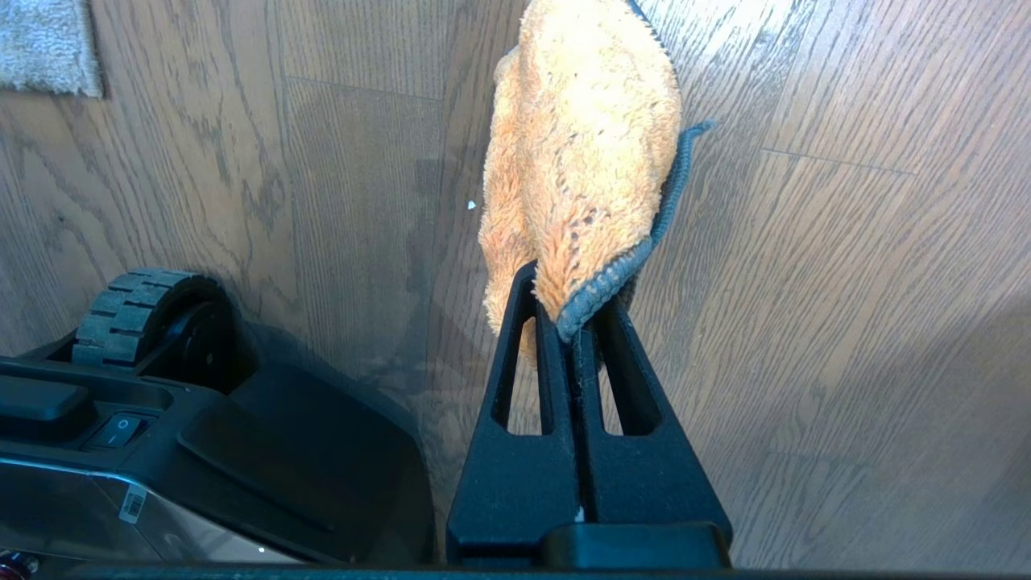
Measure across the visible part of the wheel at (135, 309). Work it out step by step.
Actual span ≈ 6.4 cm
Edges: (115, 279), (158, 342)
Apparent span = √((158 − 115)² + (342 − 279)²) = 76 px
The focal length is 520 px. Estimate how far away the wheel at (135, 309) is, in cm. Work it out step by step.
Distance from the camera = focal length × actual span / apparent span = 520 × 6.4 / 76 = 43.8 cm
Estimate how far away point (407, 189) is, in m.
0.45
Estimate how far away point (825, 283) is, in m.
0.46
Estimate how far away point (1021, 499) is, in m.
0.56
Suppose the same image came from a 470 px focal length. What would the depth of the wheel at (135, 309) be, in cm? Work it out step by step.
Distance from the camera = focal length × actual span / apparent span = 470 × 6.4 / 76 = 39.6 cm
